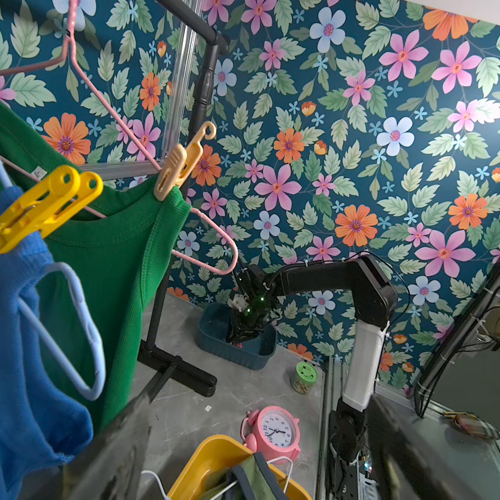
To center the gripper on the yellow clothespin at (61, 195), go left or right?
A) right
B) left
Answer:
B
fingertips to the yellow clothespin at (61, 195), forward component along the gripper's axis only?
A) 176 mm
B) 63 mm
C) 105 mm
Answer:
B
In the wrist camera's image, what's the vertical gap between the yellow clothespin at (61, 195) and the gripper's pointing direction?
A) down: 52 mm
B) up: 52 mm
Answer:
B
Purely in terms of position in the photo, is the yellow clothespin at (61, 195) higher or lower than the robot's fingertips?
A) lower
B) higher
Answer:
B
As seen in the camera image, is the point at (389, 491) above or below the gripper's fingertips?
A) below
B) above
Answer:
A
